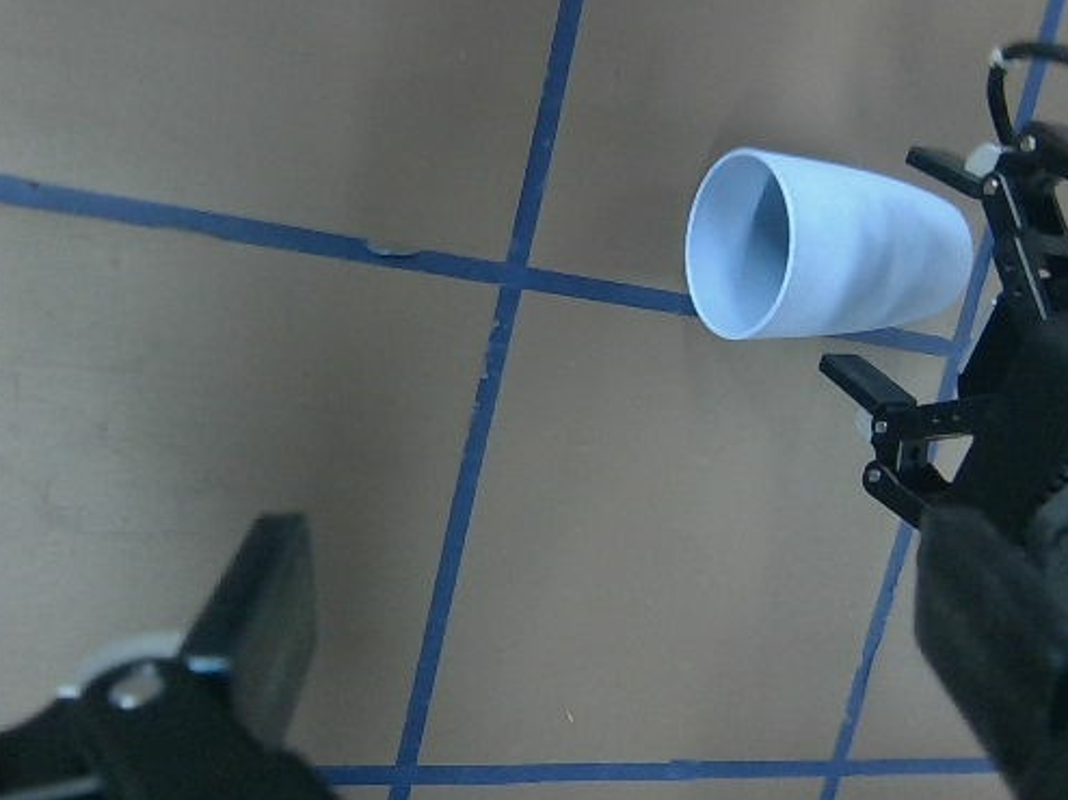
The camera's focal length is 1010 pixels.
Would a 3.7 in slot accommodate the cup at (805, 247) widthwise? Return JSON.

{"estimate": true}

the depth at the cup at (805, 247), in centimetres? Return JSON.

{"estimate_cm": 38.6}

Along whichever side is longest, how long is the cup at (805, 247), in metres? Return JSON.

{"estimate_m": 0.121}

